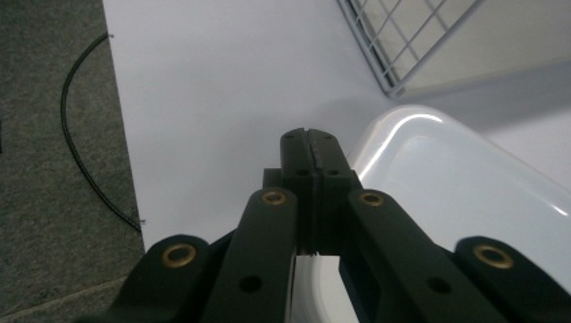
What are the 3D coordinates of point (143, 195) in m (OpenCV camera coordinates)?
(-0.077, 0.018, 0.157)

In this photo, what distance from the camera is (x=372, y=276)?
64 millimetres

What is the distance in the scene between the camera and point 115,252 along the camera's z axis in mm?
733

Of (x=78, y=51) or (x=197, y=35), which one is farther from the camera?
(x=78, y=51)

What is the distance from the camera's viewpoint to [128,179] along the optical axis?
2.617 feet

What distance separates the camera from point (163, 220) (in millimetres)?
154

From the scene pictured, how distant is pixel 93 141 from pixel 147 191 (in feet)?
2.64

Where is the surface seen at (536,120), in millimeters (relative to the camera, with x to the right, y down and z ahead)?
(203, -33, 234)

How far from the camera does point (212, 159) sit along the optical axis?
17.1cm

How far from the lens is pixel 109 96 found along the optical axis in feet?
2.85

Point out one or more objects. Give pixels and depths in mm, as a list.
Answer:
- container [465,195]: 196 mm

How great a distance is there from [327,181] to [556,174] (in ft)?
0.77

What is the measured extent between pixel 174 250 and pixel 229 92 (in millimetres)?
143

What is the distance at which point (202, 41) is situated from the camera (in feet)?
0.65

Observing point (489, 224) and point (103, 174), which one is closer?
point (489, 224)

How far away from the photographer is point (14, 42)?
0.87 metres

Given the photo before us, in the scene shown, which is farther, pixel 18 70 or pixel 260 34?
pixel 18 70

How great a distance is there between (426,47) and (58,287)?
0.88m
